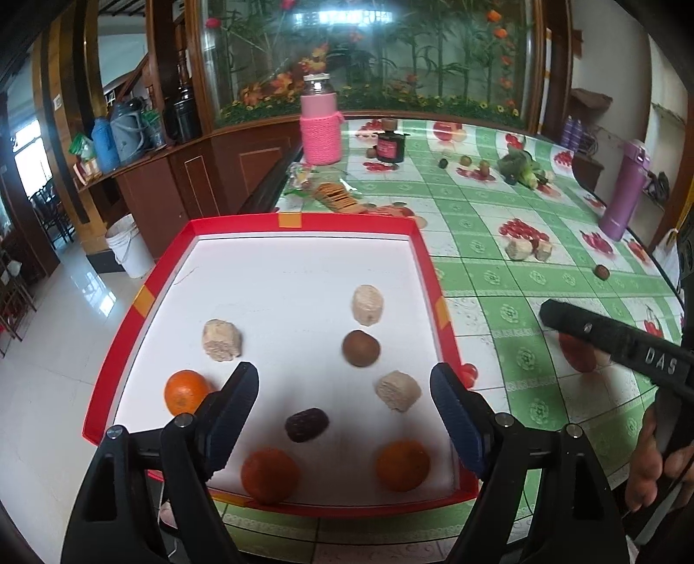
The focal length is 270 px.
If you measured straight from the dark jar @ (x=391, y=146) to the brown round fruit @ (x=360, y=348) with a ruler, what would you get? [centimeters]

~43.7cm

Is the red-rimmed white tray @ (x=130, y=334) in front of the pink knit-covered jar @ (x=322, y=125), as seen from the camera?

Yes

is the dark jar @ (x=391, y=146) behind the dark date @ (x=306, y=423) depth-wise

Yes

